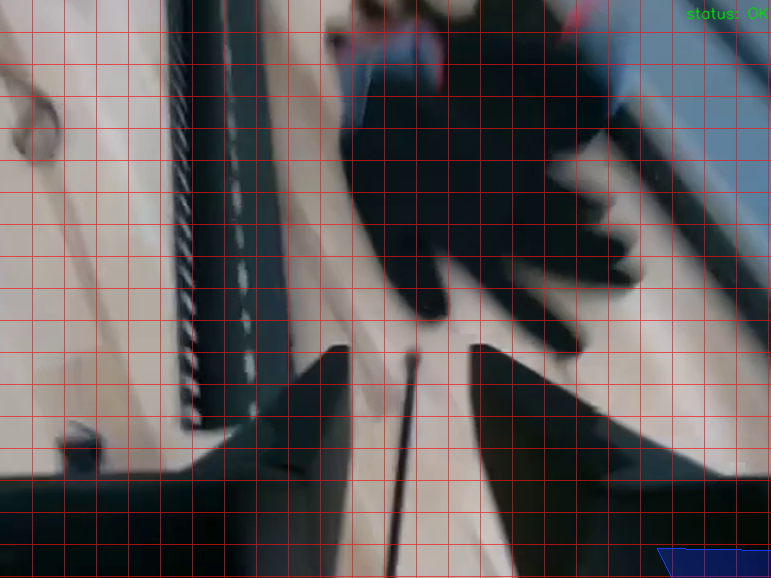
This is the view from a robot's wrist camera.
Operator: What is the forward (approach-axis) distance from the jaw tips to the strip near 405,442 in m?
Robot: About 0.132 metres
